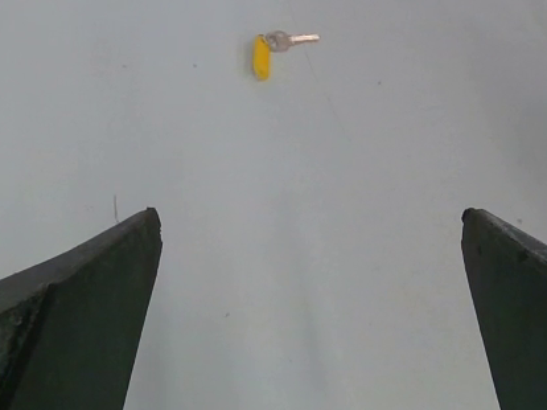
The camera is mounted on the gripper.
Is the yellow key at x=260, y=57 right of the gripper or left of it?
left
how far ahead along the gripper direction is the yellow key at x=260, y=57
roughly 12.1 in
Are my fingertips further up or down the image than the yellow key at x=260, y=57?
down
